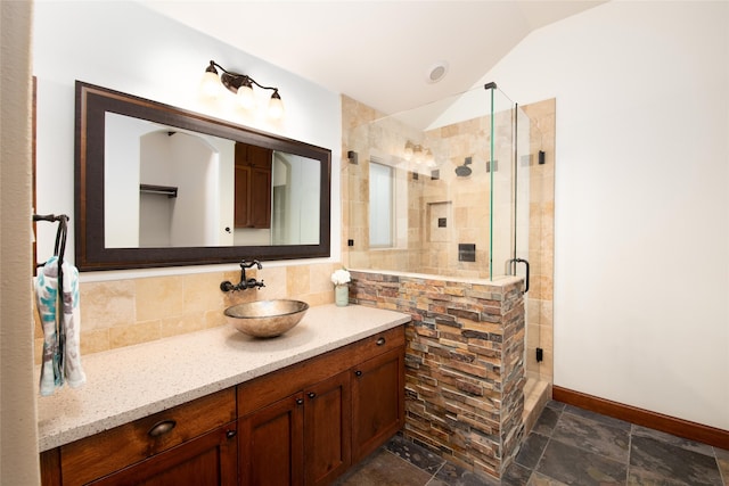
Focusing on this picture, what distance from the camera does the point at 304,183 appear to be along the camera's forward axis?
2.24 metres

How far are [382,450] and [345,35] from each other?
8.67ft

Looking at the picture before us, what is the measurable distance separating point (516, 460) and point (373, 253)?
1658 mm

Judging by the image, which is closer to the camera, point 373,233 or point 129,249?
point 129,249

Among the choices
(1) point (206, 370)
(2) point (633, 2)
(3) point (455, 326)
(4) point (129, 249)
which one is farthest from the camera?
(2) point (633, 2)

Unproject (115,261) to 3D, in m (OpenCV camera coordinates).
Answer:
(-1.13, 0.08, 1.42)

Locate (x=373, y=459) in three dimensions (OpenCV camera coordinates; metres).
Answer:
(0.05, 1.30, 1.89)

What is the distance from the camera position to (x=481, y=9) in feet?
6.89

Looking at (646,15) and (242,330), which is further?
(646,15)

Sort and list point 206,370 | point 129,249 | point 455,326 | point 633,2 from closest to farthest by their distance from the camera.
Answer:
point 206,370, point 129,249, point 455,326, point 633,2

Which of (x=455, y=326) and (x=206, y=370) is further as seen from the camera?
(x=455, y=326)

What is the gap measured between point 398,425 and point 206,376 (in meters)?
1.35

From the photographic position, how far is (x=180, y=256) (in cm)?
163

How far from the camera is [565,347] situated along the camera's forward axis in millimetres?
2514

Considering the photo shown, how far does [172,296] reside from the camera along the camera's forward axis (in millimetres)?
1606

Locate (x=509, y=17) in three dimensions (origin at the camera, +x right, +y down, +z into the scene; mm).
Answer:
(1063, -1650, 2303)

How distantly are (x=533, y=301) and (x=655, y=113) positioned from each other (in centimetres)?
155

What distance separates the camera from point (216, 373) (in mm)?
1185

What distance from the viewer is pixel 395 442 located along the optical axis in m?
2.04

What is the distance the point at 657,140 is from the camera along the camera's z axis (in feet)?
6.95

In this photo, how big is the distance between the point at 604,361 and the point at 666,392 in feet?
1.18

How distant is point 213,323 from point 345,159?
4.99 ft

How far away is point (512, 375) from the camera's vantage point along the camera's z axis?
1849 millimetres
